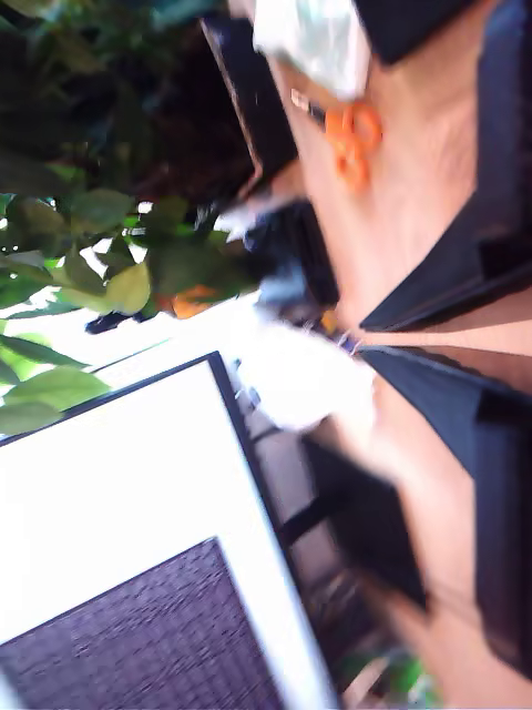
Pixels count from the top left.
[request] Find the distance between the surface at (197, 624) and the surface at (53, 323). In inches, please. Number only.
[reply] 12.1
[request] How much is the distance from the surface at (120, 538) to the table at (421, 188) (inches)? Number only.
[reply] 13.8
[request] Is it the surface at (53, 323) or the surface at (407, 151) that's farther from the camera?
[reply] surface at (53, 323)
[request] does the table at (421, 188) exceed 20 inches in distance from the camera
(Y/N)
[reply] N
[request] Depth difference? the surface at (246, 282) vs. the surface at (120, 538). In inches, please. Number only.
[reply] 3.7
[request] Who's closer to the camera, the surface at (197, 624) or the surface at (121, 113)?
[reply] surface at (121, 113)
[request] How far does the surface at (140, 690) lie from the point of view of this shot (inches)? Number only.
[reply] 17.6
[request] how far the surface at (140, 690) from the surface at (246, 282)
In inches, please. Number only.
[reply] 15.2
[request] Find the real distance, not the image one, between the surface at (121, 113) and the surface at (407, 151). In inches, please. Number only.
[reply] 8.4
